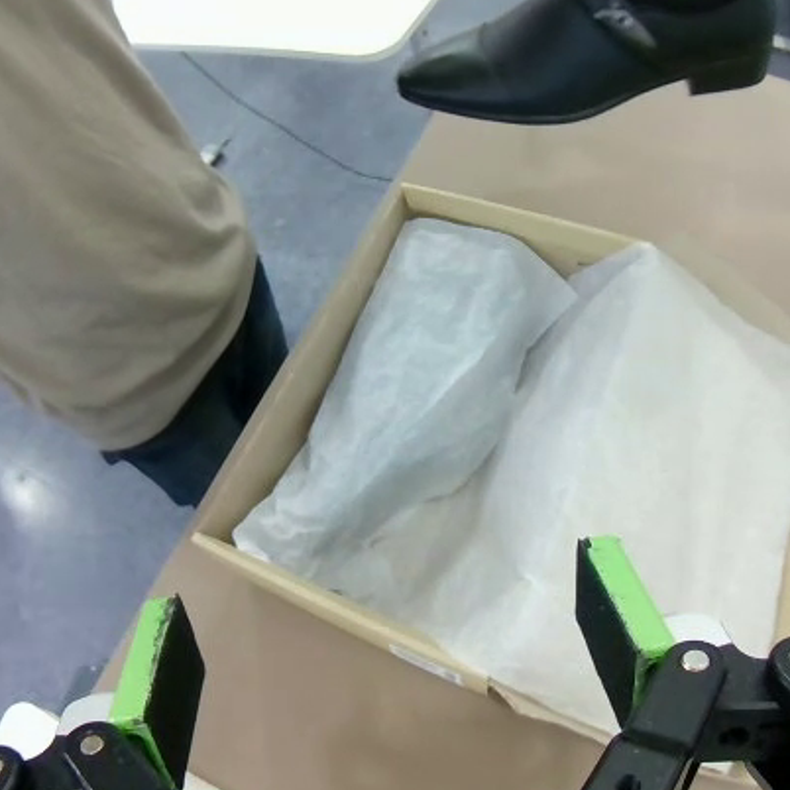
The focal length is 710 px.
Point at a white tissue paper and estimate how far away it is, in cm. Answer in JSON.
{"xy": [419, 394], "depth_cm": 47.3}
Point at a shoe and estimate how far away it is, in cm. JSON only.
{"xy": [621, 28], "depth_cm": 39.0}
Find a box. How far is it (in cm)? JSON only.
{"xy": [276, 433], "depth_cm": 51.8}
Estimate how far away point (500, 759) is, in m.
0.442
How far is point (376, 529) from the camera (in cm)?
54.6
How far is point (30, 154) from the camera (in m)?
0.500
